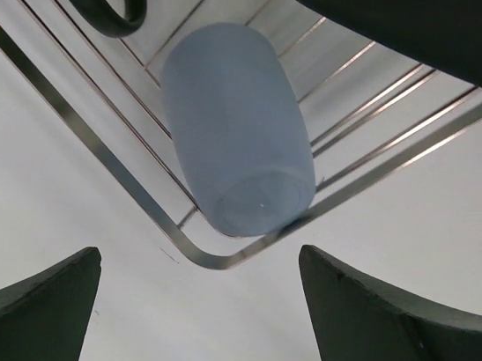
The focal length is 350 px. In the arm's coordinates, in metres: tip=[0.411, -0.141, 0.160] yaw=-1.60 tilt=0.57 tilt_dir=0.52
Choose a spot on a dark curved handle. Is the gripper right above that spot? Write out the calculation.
Dark curved handle: at (107, 16)
Spot straight below the gripper: (213, 231)
Offset right in the image ≈ -0.068 m
Offset up in the image ≈ 0.100 m
Image right, in the arm's axes = (cos(yaw), sin(yaw)) = (cos(-1.60), sin(-1.60)) = (-0.029, -1.000)
Image up, in the arm's axes = (-sin(yaw), cos(yaw)) = (1.000, -0.029)
Move = offset right · image right + offset up · image up = -0.068 · (-0.029, -1.000) + 0.100 · (1.000, -0.029) = (0.102, 0.065) m
Target = tip + move = (0.411, -0.141) + (0.102, 0.065) = (0.513, -0.076) m
Length of the move = √(0.102² + 0.065²) = 0.121 m
Lined up (within 0.02 m)? 0.121 ≥ 0.02, so no
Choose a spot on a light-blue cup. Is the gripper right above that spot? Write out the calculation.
Light-blue cup: at (237, 130)
Spot straight below the gripper: (213, 231)
Offset right in the image ≈ 0.008 m
Offset up in the image ≈ 0.048 m
Image right, in the arm's axes = (cos(yaw), sin(yaw)) = (cos(-1.60), sin(-1.60)) = (-0.029, -1.000)
Image up, in the arm's axes = (-sin(yaw), cos(yaw)) = (1.000, -0.029)
Move = offset right · image right + offset up · image up = 0.008 · (-0.029, -1.000) + 0.048 · (1.000, -0.029) = (0.048, -0.009) m
Target = tip + move = (0.411, -0.141) + (0.048, -0.009) = (0.459, -0.150) m
Length of the move = √(0.048² + (-0.009)²) = 0.049 m
Lined up (within 0.02 m)? 0.049 ≥ 0.02, so no
